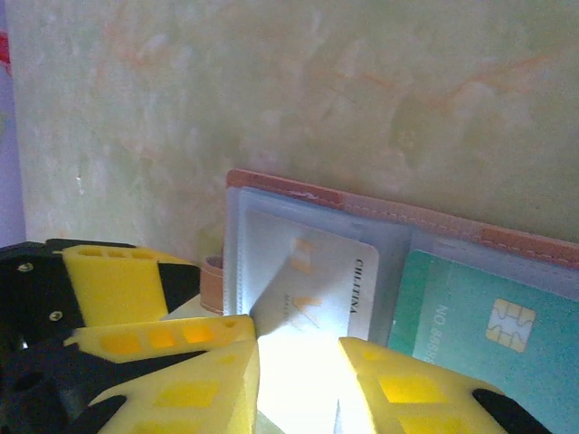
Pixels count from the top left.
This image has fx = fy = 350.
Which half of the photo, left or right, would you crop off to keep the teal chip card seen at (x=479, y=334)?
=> Left.
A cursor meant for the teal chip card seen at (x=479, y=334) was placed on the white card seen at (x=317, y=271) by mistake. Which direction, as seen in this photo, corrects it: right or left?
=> Right.
